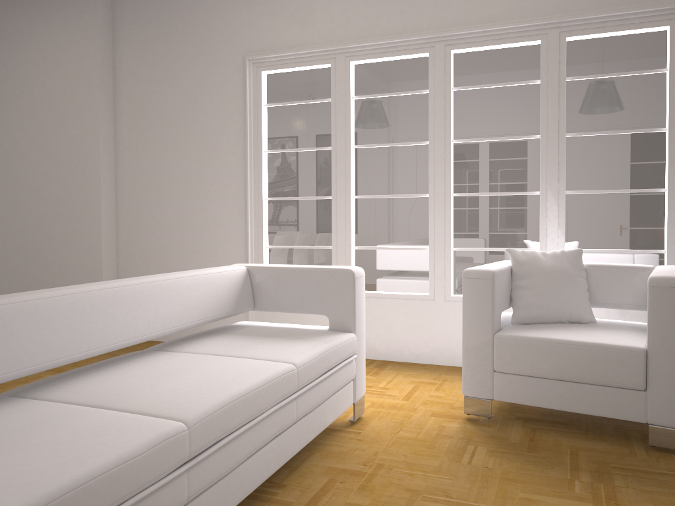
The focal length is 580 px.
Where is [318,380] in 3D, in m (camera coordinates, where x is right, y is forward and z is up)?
(-0.08, 2.63, -0.63)

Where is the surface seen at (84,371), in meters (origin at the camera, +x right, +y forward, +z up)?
(-0.98, 2.27, -0.51)

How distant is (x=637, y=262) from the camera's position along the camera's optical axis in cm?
399

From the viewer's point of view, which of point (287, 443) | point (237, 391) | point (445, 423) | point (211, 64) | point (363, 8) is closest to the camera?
point (237, 391)

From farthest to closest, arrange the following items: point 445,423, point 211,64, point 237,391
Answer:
point 211,64 > point 445,423 > point 237,391

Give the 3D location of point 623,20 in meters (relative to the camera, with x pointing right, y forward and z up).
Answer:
(1.92, 3.93, 1.48)

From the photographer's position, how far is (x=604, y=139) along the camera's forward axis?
404 centimetres

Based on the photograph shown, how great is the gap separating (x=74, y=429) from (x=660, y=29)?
4147 millimetres

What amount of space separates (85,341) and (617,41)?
3.80 meters

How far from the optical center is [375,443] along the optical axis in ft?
9.51

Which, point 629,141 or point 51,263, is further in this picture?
point 51,263

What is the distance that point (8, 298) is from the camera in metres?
1.94

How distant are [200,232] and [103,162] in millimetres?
1159

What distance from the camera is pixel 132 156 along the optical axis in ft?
17.9

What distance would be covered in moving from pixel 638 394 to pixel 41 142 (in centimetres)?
540

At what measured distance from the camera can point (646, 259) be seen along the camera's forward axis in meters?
3.97

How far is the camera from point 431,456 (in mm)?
2740

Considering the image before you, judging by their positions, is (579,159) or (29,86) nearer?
(579,159)

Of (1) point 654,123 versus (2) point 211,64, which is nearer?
(1) point 654,123

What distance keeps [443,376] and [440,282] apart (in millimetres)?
716

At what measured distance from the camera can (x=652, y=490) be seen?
238 cm

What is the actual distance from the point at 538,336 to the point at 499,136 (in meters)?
1.79

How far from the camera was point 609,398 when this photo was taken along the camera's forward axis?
287 centimetres
